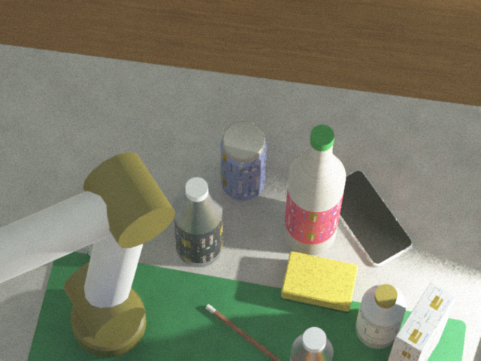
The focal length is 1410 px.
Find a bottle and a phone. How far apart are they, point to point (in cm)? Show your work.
Bottle: pixel (380, 316), depth ≈ 188.2 cm
Phone: pixel (371, 221), depth ≈ 204.9 cm
Offset across the image ≈ 12.2 cm
Depth offset = 204.9 - 188.2 = 16.7 cm
Total distance = sqrt(offset across the image^2 + depth offset^2) = sqrt(12.2^2 + 16.7^2) = 20.7 cm
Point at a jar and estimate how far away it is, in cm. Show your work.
Pixel: (243, 160)
Opposite edges: (220, 160), (265, 160)
Size in pixels = 265 - 220 = 45 px
True size ≈ 6.4 cm
Depth = focal length * true size / size in pixels = 1410 * 6.4 / 45 = 200.5 cm
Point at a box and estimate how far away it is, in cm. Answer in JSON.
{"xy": [423, 326], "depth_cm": 179.7}
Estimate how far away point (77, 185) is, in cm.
207.9
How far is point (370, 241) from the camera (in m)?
2.035
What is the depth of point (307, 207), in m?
1.891
